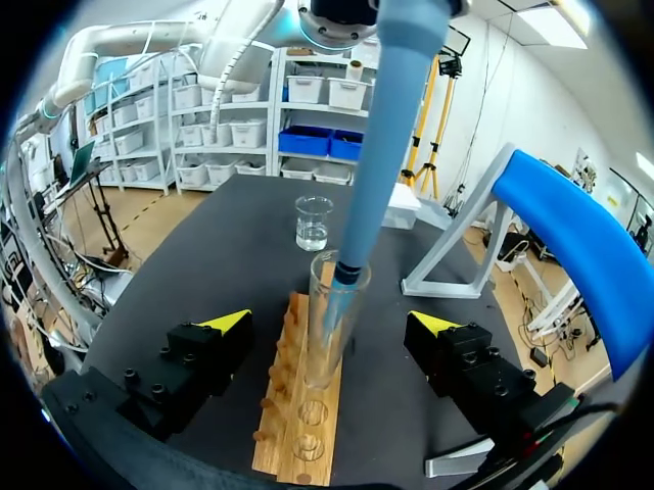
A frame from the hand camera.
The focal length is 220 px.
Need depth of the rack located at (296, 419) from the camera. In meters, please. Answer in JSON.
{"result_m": 0.111}
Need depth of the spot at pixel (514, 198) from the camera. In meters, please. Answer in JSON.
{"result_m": 0.169}
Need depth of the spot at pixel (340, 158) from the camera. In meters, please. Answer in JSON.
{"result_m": 1.646}
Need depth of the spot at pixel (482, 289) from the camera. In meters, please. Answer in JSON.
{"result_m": 0.349}
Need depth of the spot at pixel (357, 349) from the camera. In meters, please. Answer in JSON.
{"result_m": 0.247}
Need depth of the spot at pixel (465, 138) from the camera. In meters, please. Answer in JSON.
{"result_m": 1.873}
